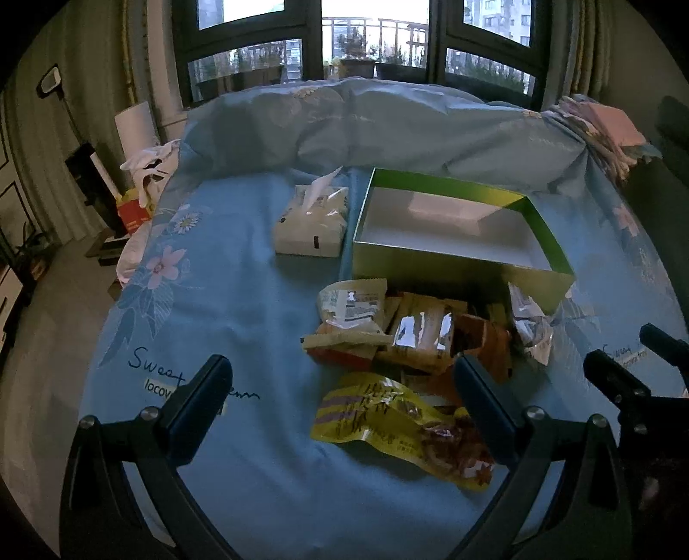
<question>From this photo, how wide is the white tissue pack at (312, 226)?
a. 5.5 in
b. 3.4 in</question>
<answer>b.</answer>
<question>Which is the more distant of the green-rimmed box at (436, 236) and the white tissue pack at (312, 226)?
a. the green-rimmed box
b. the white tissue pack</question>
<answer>a.</answer>
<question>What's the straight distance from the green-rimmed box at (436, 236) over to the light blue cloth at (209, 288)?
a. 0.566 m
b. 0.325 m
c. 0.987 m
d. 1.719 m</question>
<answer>b.</answer>
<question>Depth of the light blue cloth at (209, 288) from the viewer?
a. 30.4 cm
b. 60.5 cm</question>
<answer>a.</answer>
